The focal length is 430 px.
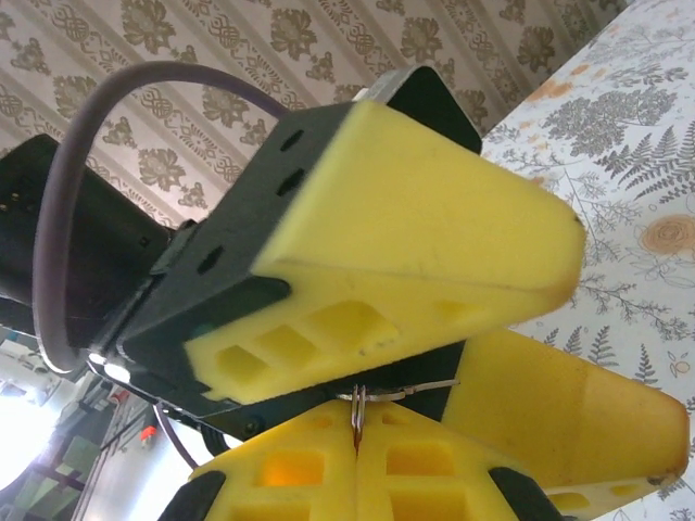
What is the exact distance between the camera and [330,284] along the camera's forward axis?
0.166ft

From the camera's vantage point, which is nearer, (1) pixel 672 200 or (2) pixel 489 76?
(1) pixel 672 200

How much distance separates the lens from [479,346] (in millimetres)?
125

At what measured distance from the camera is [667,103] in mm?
424

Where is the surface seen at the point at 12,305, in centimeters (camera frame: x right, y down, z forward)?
(-11.7, 1.6, 14.5)

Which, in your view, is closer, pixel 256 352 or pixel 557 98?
pixel 256 352

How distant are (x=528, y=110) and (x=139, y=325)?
25.56 inches

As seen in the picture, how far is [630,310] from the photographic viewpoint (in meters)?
0.312

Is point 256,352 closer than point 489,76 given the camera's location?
Yes

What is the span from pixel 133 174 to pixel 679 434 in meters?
0.700

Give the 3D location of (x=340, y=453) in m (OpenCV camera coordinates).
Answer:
(-0.002, 0.031, 0.068)

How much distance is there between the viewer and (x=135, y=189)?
2.120 feet

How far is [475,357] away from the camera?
124 millimetres

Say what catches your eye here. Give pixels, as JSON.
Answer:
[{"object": "thin silvery wire", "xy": [421, 386]}]

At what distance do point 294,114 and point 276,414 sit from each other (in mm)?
71

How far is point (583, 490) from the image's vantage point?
3.46 inches

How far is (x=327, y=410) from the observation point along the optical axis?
0.083 m

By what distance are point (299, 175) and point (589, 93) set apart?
0.590m
